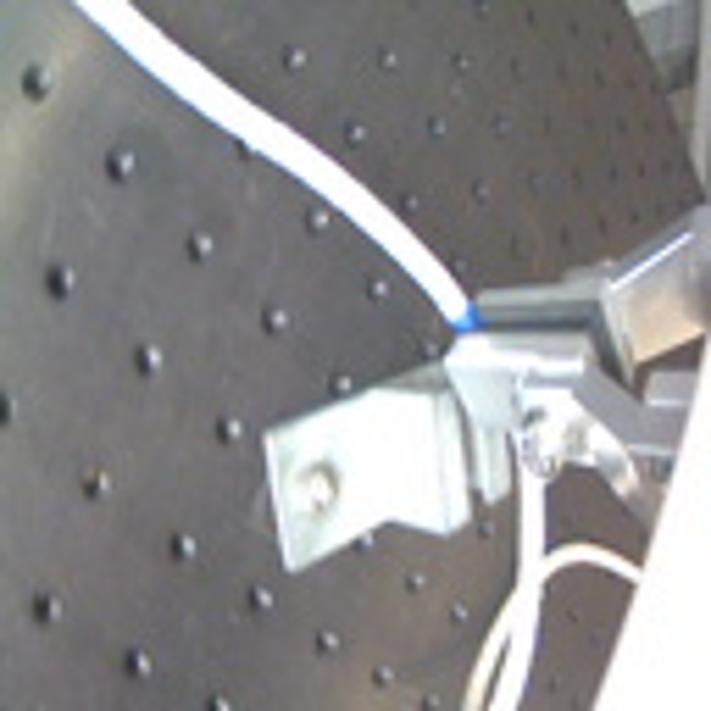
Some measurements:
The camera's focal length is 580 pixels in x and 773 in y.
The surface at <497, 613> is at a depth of 20.3 centimetres.
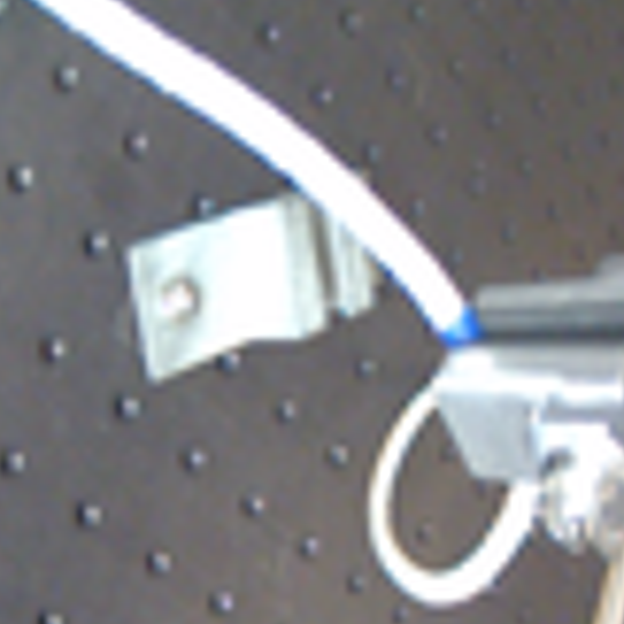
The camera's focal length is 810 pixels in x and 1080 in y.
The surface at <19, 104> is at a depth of 19.8 centimetres.
